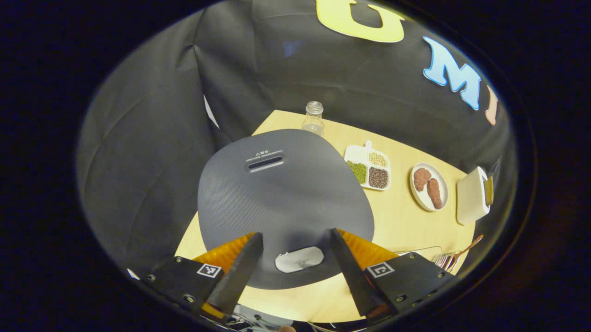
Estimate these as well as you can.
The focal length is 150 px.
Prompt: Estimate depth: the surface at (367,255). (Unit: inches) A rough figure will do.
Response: About 4 in from the camera.

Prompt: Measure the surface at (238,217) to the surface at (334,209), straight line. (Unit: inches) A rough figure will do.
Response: About 5 in.

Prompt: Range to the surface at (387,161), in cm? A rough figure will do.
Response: 45 cm or so.

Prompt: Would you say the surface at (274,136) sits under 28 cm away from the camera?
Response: yes

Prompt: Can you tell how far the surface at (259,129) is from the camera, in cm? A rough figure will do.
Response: About 57 cm from the camera.

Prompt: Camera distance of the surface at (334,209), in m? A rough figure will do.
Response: Estimated at 0.16 m.

